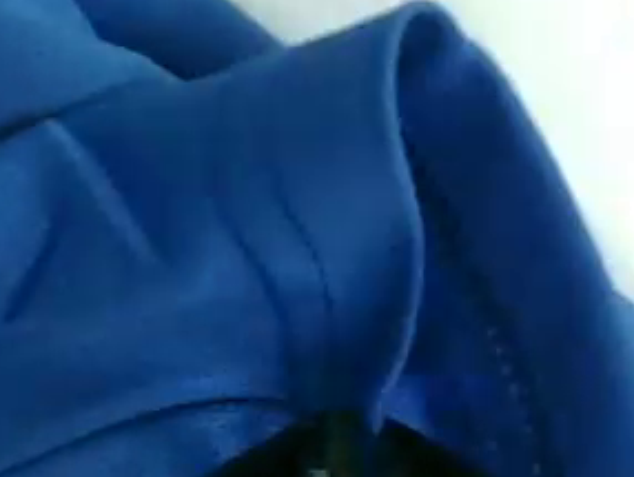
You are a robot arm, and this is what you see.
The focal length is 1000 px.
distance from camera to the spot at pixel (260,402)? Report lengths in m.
0.133 m.
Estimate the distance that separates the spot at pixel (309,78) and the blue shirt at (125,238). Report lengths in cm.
3.1 cm.
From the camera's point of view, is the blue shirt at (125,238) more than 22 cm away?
No.
